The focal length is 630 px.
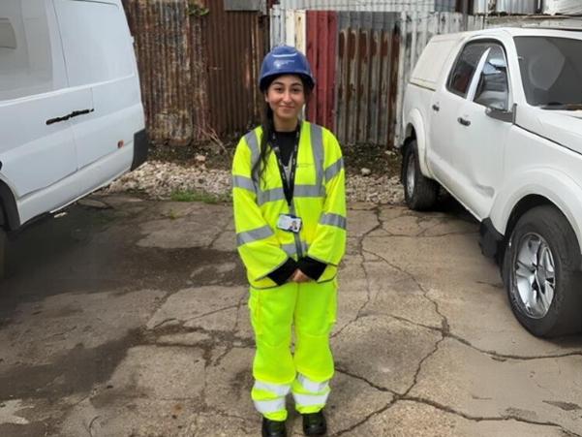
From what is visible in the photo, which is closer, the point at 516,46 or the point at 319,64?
the point at 516,46

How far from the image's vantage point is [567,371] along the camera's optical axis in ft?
11.4

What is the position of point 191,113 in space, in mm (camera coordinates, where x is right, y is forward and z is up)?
(-1434, 9009, 1504)

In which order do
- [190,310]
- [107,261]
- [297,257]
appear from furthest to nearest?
[107,261] > [190,310] > [297,257]

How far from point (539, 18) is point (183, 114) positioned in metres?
5.02

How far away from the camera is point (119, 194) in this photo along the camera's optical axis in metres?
7.39

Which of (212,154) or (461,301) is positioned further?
(212,154)

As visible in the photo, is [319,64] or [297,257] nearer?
[297,257]

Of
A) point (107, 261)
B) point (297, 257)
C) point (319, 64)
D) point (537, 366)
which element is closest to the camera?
point (297, 257)

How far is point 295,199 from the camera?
8.68 ft

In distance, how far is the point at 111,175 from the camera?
5591 mm

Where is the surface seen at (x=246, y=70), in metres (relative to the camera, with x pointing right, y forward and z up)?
(-0.64, 8.94, 2.11)

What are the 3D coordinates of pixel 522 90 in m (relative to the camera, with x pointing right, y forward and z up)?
(1.55, 4.20, 0.86)

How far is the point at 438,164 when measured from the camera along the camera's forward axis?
18.2ft

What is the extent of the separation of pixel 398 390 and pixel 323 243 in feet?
3.69

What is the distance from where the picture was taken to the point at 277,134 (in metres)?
2.68

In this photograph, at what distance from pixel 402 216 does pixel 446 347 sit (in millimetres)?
2735

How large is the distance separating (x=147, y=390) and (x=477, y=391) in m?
1.74

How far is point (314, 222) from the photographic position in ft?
8.84

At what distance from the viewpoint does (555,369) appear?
11.4 feet

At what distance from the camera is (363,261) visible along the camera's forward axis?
5.13 metres

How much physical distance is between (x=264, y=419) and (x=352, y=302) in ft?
5.21

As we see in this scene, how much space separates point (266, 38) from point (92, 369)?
6.39 meters
